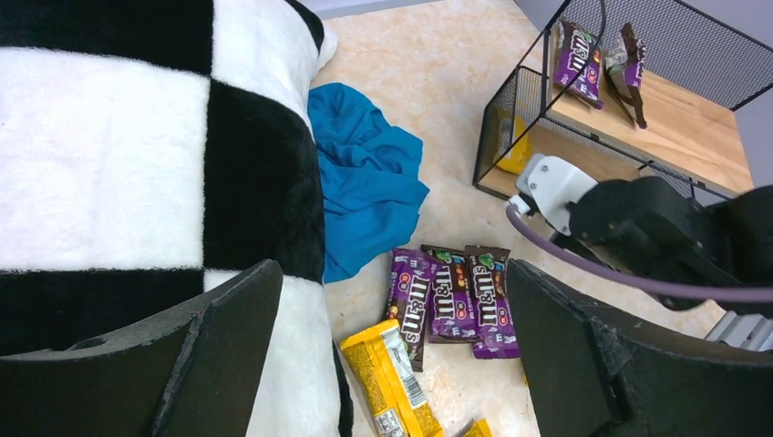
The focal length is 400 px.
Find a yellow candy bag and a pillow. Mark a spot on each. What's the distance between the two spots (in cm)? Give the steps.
Yellow candy bag: at (374, 348), depth ≈ 40.3 cm
Pillow: at (162, 191), depth ≈ 24.1 cm
Difference in the image plane ≈ 19.4 cm
Depth difference = 40.3 - 24.1 = 16.2 cm
Total distance = √(difference in the image plane² + depth difference²) = √(19.4² + 16.2²) = 25.3 cm
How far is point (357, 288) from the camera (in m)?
0.45
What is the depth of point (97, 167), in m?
0.23
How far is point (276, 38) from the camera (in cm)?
36.4
